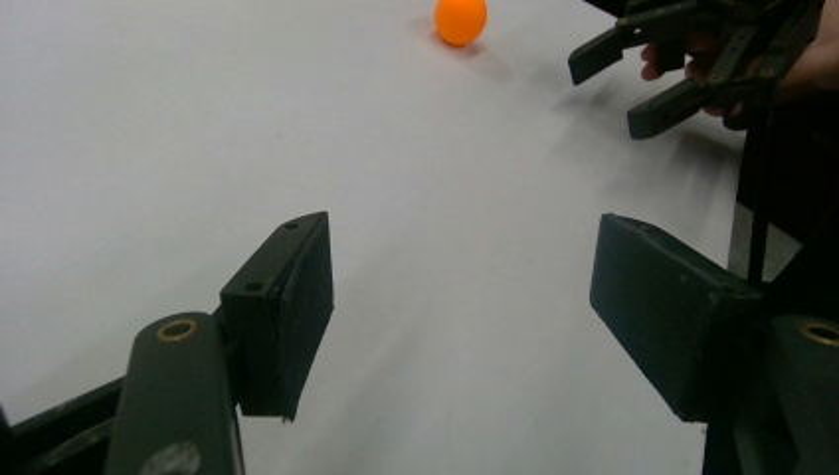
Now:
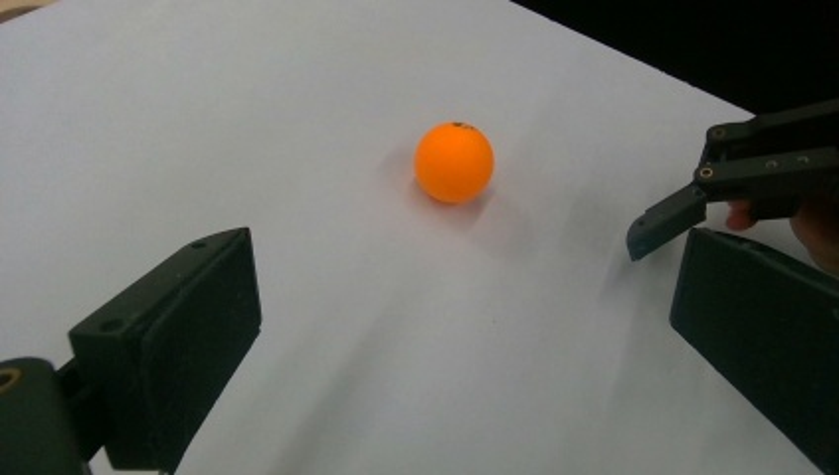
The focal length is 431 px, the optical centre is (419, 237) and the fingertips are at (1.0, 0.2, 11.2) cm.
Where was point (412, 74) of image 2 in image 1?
out of view
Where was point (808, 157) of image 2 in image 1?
[680, 5]
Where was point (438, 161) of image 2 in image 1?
[450, 13]
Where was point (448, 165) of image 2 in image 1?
[457, 15]
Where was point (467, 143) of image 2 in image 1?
[472, 1]
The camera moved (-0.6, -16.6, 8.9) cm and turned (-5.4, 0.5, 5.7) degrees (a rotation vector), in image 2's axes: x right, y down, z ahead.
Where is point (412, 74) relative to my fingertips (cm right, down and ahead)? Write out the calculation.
In image 1: out of view, so can't triangulate
Depth by eye ≈ 27.9 cm
Right of the camera = (x − centre x) × depth / focal length = (412 − 419) × 27.9 / 431 = -0.5 cm
Down from the camera = (y − centre y) × depth / focal length = (74 − 237) × 27.9 / 431 = -10.6 cm
Offset = (right, down, depth) − fingertips = (-0.5, -10.6, 27.9) − (1.0, 0.2, 11.2) = (-1.5, -10.8, 16.7) cm
Between the fingers? no
